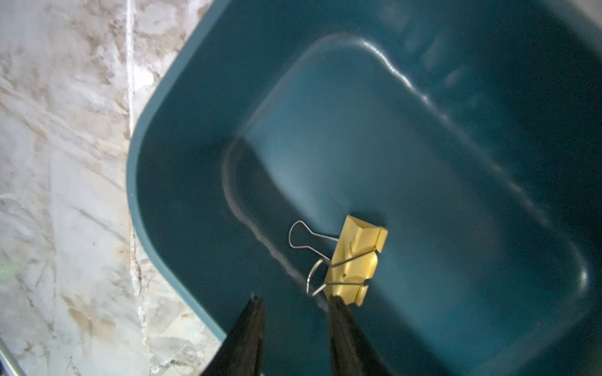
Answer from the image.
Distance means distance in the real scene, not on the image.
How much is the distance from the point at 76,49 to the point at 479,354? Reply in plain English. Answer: The point at 479,354 lies at a distance from the point at 76,49 of about 355 mm.
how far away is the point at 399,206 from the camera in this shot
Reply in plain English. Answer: Seen from the camera, the point at 399,206 lies at a depth of 135 mm.
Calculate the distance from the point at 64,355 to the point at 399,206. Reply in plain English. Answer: Going straight from the point at 64,355 to the point at 399,206 covers 323 mm.
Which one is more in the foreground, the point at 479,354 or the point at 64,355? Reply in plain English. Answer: Between the point at 64,355 and the point at 479,354, the nearer to the camera turns out to be the point at 479,354.
